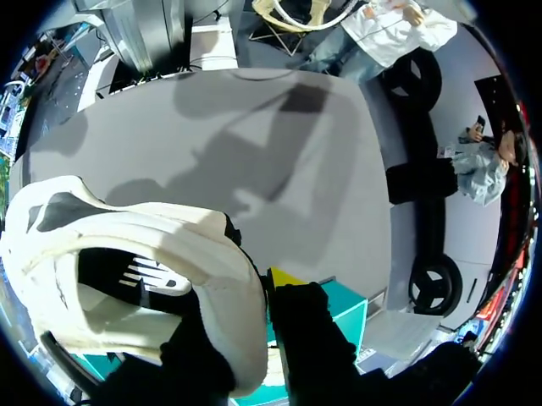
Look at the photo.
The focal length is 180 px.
(1) Is the camera more than 20 centimeters away from point 196,129? Write 1 for yes and 0 for no.
Solution: 1
(2) How far does the camera sit from point 289,250?
Solution: 41.3 centimeters
(3) Going by depth from the camera, is point 286,154 the nearer one relative to point 391,127? Write 1 for yes and 0 for no.
Solution: 1
(4) I need to know if point 117,203 is closer than 70 centimeters to the camera. Write 1 for yes and 0 for no.
Solution: 1
(5) What's the camera's distance to point 347,280?
Solution: 46.0 centimeters
(6) I need the actual distance from point 286,154 to point 117,203, not the on-screen one.
Solution: 42.4 centimeters
